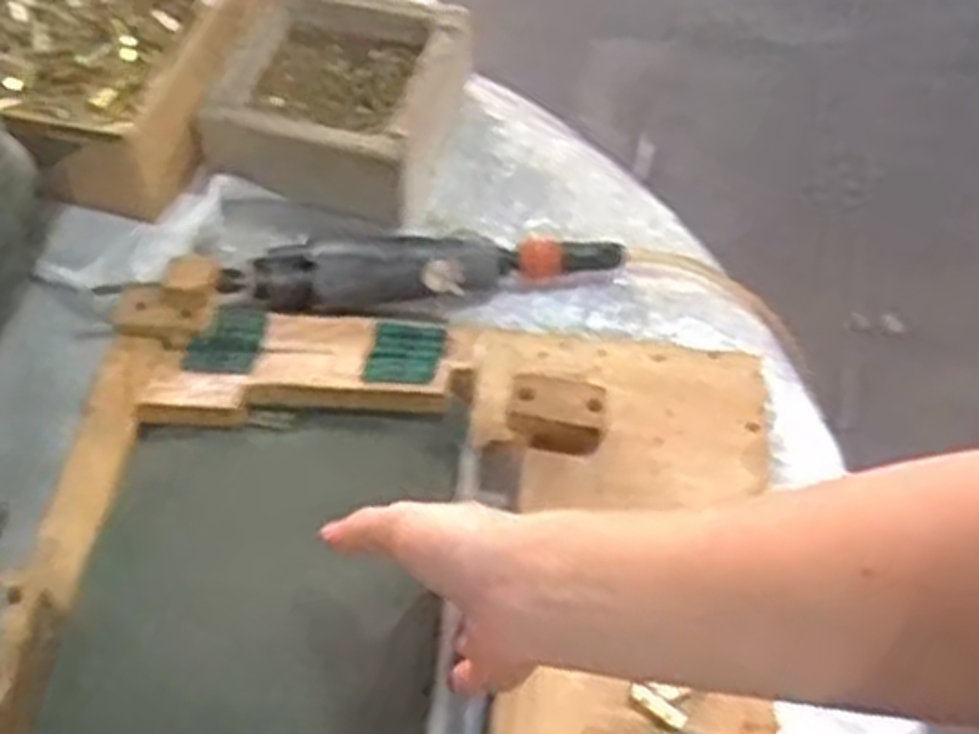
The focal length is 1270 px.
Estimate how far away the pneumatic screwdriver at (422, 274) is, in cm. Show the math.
Opposite edges: (217, 287), (626, 256)
Actual span across the view ~ 28.8 cm
Span in pixels = sqrt((626 - 217)**2 + (287 - 256)**2) = 410 px
Distance = focal length * actual span / span in pixels = 1270 * 28.8 / 410 = 89.2 cm
